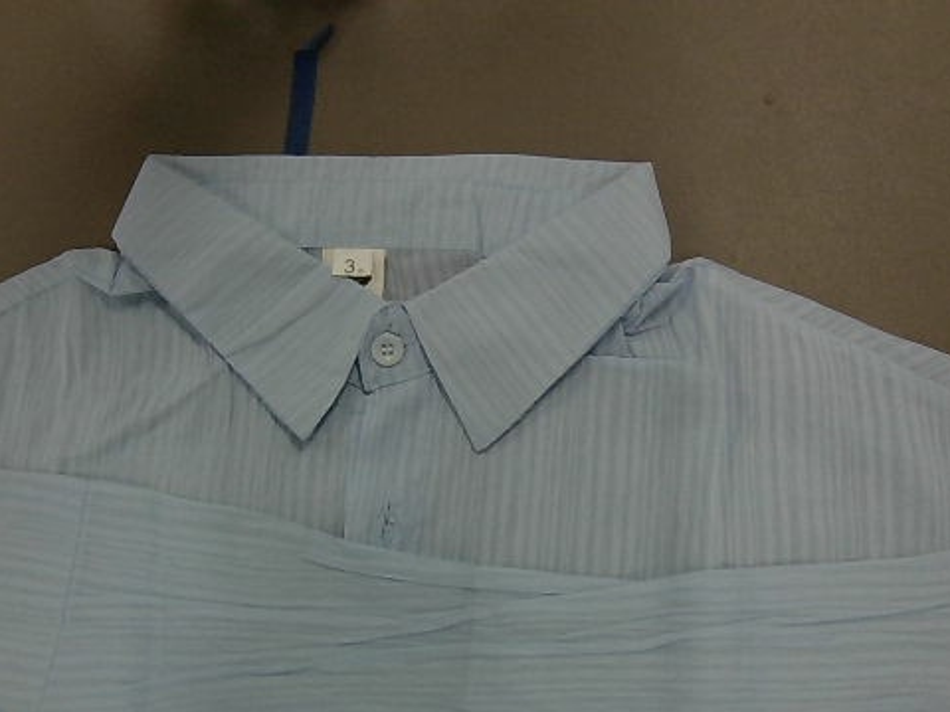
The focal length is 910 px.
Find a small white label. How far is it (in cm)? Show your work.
Location: (363, 266)
Edge pixels: (332, 269), (383, 273)
Span in pixels = √((383 − 332)² + (273 − 269)²) = 51 px
Physical span ≈ 2.0 cm
Depth = focal length × physical span ÷ span in pixels = 910 × 2.0 ÷ 51 = 35.7 cm
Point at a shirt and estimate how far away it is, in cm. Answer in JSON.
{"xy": [565, 406], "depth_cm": 33.7}
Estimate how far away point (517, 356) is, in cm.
33.9
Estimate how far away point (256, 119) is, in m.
0.38
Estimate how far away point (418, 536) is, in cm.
33.2
